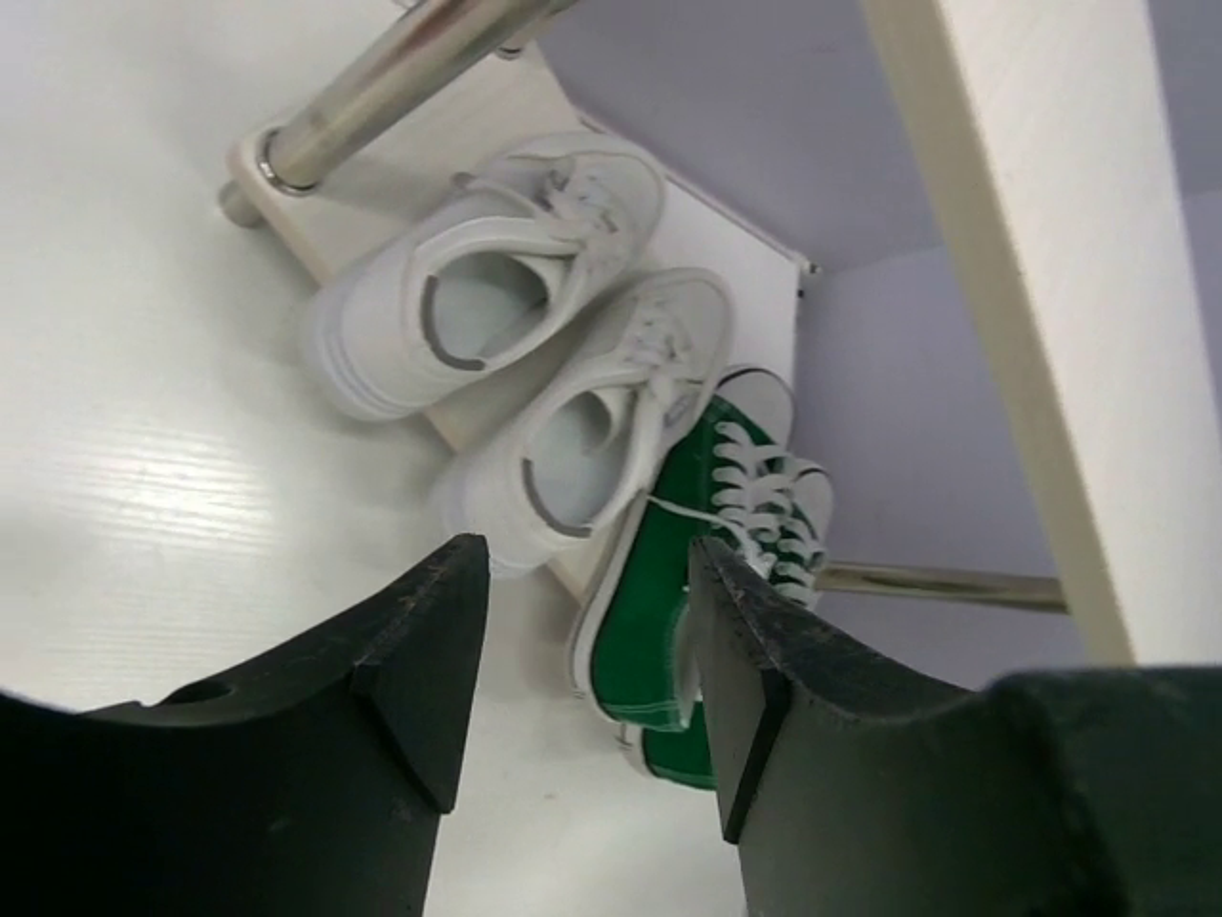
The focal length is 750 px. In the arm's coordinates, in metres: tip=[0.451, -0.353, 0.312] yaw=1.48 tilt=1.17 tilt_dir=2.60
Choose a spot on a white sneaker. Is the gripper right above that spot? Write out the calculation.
White sneaker: at (541, 230)
Going straight down, the gripper lands at: (167, 542)
Error right in the picture ≈ 0.105 m
Error up in the picture ≈ 0.139 m
Picture right, in the arm's axes = (cos(yaw), sin(yaw)) = (cos(1.48), sin(1.48)) = (0.091, 0.996)
Picture up, in the arm's axes = (-sin(yaw), cos(yaw)) = (-0.996, 0.091)
Move = error right × picture right + error up × picture up = 0.105 × (0.091, 0.996) + 0.139 × (-0.996, 0.091) = (-0.129, 0.117) m
Target = tip + move = (0.451, -0.353) + (-0.129, 0.117) = (0.322, -0.236) m
Length of the move = √((-0.129)² + 0.117²) = 0.174 m
Lined up (within 0.02 m)? 0.174 ≥ 0.02, so no
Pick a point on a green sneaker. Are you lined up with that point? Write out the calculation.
Green sneaker: at (631, 667)
Going straight down, the gripper lands at: (167, 542)
Error right in the picture ≈ 0.200 m
Error up in the picture ≈ -0.069 m
Picture right, in the arm's axes = (cos(yaw), sin(yaw)) = (cos(1.48), sin(1.48)) = (0.091, 0.996)
Picture up, in the arm's axes = (-sin(yaw), cos(yaw)) = (-0.996, 0.091)
Move = error right × picture right + error up × picture up = 0.200 × (0.091, 0.996) + (-0.069) × (-0.996, 0.091) = (0.087, 0.193) m
Target = tip + move = (0.451, -0.353) + (0.087, 0.193) = (0.538, -0.160) m
Length of the move = √(0.087² + 0.193²) = 0.212 m
Lined up (within 0.02 m)? 0.212 ≥ 0.02, so no
